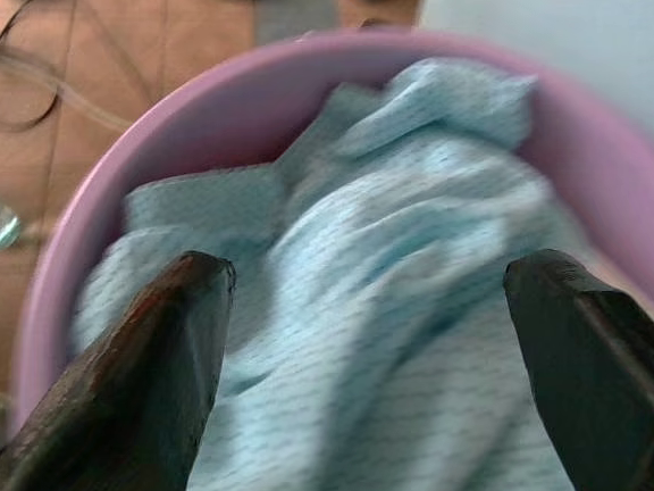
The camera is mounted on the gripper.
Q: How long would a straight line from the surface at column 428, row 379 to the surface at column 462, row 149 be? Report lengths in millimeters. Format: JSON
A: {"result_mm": 111}
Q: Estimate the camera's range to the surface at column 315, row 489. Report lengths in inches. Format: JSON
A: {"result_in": 4.8}
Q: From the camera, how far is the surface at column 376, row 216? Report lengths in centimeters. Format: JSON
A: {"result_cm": 17.7}
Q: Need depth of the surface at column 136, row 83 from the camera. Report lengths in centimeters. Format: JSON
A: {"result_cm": 87.8}
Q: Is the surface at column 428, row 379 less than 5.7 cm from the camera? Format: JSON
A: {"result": false}
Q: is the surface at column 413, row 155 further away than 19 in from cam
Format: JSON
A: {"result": false}
